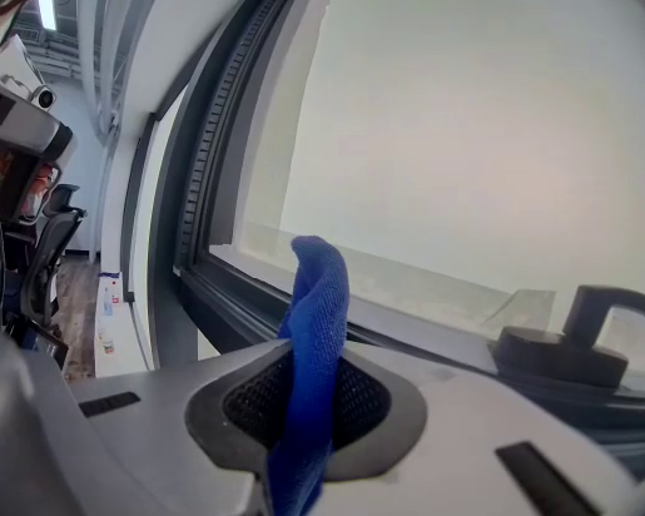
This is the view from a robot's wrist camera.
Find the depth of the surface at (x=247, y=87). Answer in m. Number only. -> 0.214
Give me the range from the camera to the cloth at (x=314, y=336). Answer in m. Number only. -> 0.086
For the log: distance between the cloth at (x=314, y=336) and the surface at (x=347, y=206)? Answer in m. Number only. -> 0.138
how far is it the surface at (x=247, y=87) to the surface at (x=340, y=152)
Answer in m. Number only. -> 0.200
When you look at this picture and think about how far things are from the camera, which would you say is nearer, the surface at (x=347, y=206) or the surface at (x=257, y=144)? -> surface at (x=347, y=206)
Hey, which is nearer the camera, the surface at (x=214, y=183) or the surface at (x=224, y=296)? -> surface at (x=224, y=296)
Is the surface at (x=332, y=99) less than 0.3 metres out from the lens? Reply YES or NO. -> YES.
